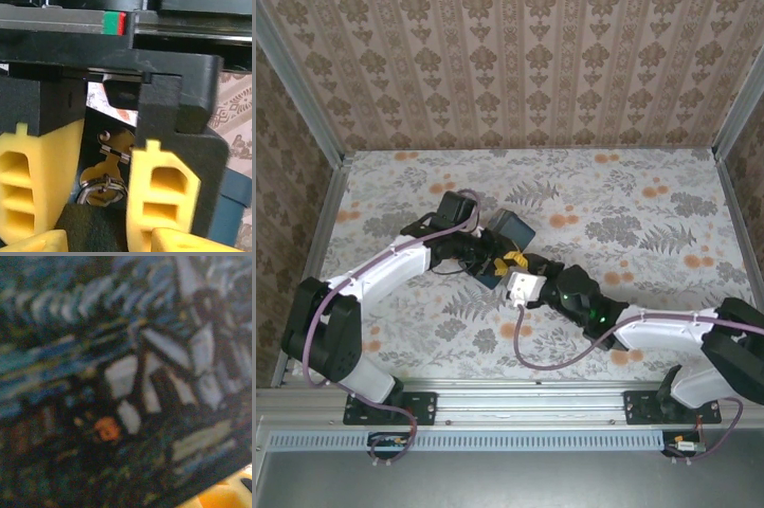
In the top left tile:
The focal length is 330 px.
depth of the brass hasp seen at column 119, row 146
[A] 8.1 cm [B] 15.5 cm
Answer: [B] 15.5 cm
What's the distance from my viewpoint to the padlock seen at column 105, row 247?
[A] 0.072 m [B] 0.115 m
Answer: [B] 0.115 m
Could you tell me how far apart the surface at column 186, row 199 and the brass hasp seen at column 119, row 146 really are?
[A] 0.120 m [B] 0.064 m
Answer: [B] 0.064 m
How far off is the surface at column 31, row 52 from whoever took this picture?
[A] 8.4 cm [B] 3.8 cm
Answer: [A] 8.4 cm
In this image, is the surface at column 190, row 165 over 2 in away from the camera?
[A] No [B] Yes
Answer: [B] Yes
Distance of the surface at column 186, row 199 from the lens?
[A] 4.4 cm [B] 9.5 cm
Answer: [B] 9.5 cm
